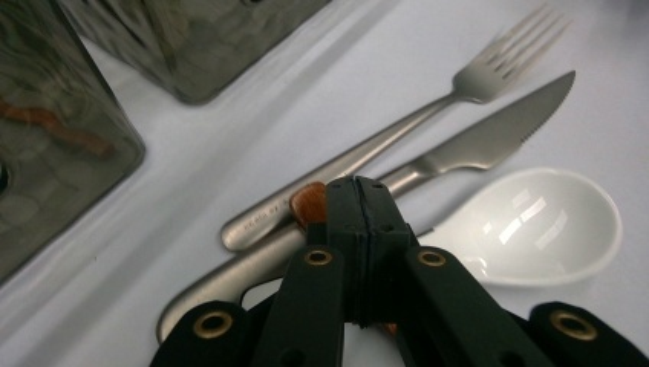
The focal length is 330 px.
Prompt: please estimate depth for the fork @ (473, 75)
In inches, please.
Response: about 6.7 in

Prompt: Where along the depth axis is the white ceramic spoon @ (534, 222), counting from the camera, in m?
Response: about 0.127 m

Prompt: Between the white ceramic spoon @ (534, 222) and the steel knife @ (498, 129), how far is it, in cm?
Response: about 5.0 cm

